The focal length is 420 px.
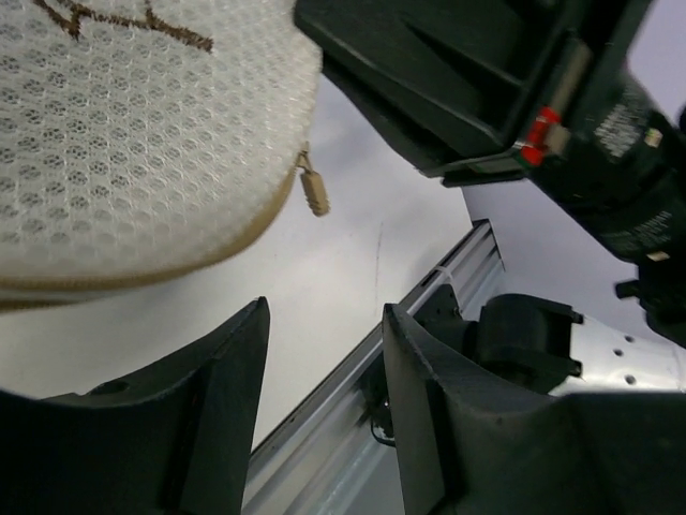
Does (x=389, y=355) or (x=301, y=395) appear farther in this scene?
(x=301, y=395)

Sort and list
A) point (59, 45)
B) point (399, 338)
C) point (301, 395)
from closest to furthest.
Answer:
point (59, 45)
point (399, 338)
point (301, 395)

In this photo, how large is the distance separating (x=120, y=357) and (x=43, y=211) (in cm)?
18.4

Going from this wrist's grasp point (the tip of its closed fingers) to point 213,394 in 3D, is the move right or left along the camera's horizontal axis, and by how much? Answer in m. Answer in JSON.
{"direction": "left", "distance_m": 0.021}

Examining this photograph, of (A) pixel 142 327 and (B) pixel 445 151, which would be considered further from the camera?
(A) pixel 142 327

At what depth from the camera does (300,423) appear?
323 mm

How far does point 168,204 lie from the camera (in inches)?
3.63

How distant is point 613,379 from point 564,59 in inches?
11.05

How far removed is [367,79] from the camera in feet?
0.46

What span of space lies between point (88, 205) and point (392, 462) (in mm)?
395

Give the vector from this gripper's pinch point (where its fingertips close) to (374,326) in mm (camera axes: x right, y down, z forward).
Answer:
(38, 47, 261)

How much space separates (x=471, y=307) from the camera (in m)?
0.57

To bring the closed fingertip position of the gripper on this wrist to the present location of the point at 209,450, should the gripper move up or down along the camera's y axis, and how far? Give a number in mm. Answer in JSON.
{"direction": "down", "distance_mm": 21}

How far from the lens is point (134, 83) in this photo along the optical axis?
0.09 meters

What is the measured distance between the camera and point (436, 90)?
14.3 cm

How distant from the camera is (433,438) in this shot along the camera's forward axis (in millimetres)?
68

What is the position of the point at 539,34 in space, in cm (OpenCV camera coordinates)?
(7.0, -8.0, 14.7)

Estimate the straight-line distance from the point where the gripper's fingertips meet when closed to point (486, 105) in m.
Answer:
0.09

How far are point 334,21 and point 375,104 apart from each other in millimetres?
32

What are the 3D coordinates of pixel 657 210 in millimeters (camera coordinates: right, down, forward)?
(139, -22, 183)

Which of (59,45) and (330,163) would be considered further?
(330,163)

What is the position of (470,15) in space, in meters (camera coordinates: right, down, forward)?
(0.046, -0.087, 0.147)

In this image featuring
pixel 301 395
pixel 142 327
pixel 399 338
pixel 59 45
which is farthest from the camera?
pixel 301 395

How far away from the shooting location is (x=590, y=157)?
0.17 m

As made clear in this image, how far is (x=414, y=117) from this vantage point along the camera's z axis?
148 millimetres
